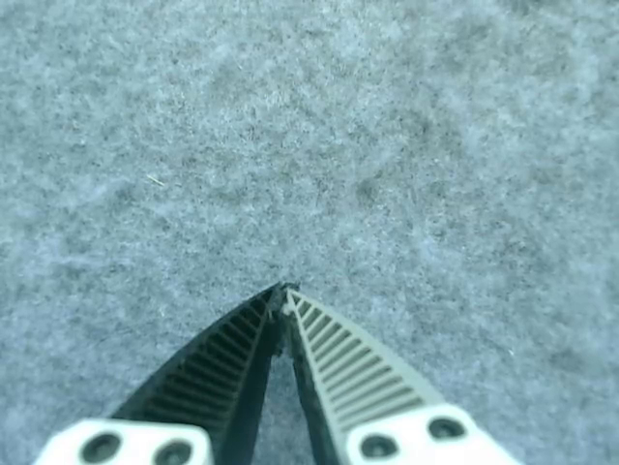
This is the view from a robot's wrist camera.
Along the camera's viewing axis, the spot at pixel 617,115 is 5.4 inches out.
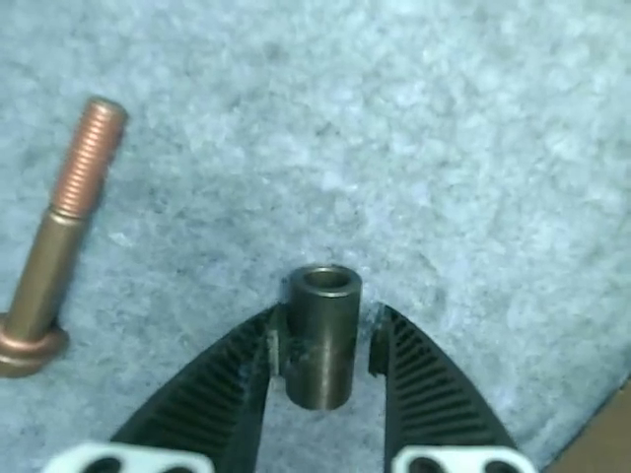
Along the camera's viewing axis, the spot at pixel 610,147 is 4.2 inches out.
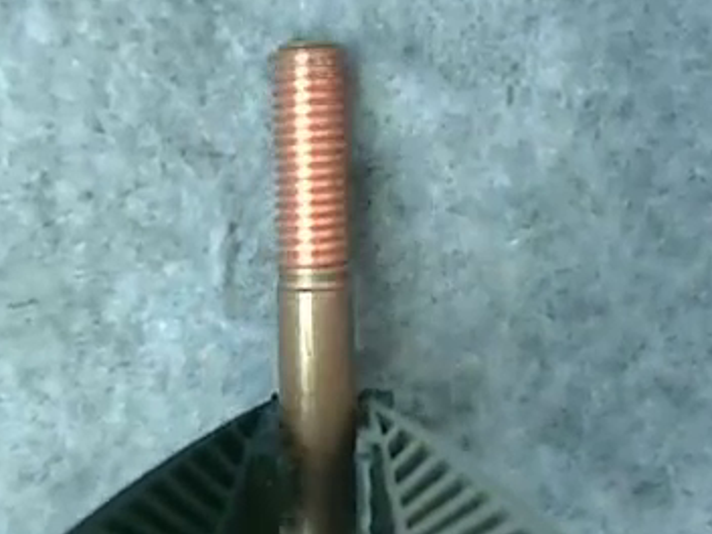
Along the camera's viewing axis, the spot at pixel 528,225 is 5.0 inches out.
